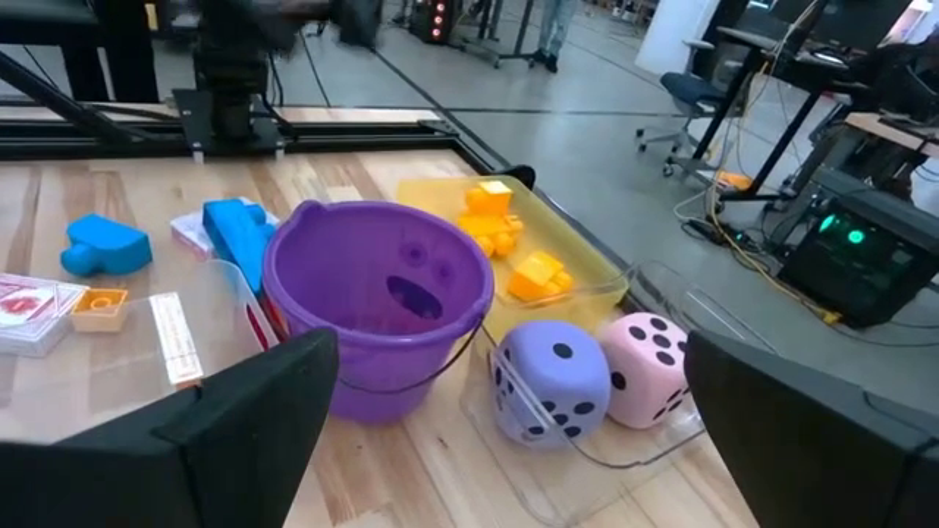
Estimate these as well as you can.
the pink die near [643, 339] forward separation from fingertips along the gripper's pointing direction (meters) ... 0.284
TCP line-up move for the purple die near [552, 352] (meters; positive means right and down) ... (0.056, 0.147)
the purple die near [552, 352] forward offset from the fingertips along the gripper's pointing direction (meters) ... 0.243
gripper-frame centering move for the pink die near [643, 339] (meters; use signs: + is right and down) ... (0.146, 0.157)
